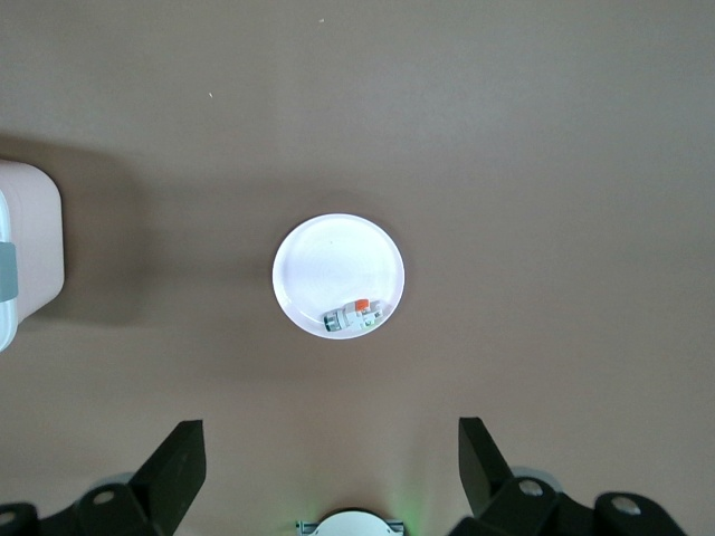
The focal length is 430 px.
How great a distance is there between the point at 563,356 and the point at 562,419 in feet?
0.377

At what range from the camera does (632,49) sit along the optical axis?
0.542 m

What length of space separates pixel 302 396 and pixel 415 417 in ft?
0.603

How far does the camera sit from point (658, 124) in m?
0.569

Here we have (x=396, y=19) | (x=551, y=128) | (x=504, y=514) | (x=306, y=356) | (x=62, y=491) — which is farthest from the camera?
(x=62, y=491)

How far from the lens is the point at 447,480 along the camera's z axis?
2.403ft

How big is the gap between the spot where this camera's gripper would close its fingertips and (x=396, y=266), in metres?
0.460

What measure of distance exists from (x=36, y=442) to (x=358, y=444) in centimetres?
52.5

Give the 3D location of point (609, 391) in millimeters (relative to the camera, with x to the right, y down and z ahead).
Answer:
(400, 195, 686)

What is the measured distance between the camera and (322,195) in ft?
1.941

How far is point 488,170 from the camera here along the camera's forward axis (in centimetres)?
58.4

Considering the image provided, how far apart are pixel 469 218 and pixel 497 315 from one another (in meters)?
0.156

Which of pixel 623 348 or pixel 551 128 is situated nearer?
pixel 551 128

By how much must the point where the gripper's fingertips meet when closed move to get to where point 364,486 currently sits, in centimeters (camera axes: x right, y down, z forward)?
(1.9, 30.9, 56.8)

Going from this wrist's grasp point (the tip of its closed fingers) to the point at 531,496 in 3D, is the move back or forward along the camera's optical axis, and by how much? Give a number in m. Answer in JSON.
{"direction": "back", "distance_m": 0.064}

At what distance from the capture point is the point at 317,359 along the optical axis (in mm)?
661

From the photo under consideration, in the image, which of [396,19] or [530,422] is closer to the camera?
[396,19]

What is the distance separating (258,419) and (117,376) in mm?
227

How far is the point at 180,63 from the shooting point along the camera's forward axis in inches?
21.26

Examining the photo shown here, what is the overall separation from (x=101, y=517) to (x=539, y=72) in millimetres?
619

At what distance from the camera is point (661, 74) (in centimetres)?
55.1

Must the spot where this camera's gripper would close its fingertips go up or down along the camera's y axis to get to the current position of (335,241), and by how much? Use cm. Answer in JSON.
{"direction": "up", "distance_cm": 9.9}

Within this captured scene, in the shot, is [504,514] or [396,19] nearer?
[504,514]

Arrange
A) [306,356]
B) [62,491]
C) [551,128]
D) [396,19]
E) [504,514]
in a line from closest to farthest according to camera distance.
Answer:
[504,514] < [396,19] < [551,128] < [306,356] < [62,491]

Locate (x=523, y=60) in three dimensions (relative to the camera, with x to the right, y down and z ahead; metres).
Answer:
(0.208, -0.265, 0.544)

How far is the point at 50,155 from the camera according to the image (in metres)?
0.570

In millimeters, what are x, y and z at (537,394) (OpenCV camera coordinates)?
(284, 199, 686)
